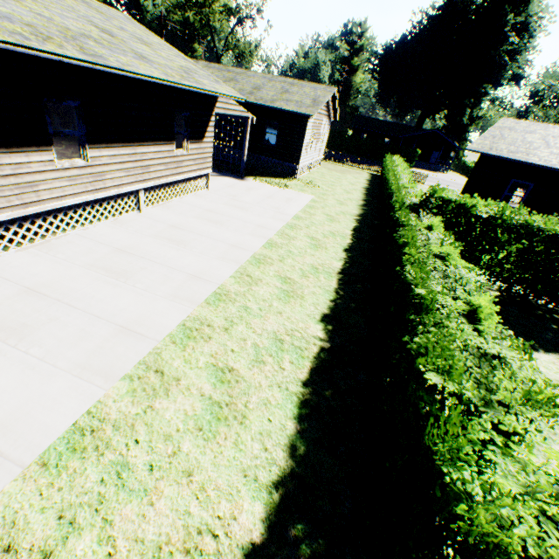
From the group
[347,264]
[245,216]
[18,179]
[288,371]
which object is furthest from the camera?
[245,216]

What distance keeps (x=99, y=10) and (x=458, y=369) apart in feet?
52.9

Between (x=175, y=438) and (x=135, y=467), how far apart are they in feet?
1.90

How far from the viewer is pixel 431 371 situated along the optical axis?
3.62 meters

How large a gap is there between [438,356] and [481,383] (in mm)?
566

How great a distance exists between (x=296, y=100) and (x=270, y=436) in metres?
22.1

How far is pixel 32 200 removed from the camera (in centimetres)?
712

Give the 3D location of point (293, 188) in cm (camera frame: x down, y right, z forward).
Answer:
(-632, 94, 1934)

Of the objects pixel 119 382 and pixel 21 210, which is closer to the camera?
pixel 119 382

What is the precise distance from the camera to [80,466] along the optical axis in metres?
3.62

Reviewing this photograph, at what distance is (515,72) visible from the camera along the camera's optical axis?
58781 mm

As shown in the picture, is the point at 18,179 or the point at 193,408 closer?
the point at 193,408

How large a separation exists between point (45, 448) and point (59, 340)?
2105 mm

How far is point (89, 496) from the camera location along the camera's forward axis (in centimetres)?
339

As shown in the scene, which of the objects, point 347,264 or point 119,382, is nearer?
point 119,382

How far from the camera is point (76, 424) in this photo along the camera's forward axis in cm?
404

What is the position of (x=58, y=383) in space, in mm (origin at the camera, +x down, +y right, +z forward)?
(1678, -3559, 4492)

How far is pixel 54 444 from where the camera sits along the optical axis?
3.78 m

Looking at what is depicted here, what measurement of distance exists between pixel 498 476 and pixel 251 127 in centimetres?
2336

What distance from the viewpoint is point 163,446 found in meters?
4.00

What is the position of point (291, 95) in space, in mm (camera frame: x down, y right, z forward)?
(-13608, 873, 20688)

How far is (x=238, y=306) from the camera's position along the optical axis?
7.08 m

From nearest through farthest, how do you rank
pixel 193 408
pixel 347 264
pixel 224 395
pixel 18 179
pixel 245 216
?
1. pixel 193 408
2. pixel 224 395
3. pixel 18 179
4. pixel 347 264
5. pixel 245 216
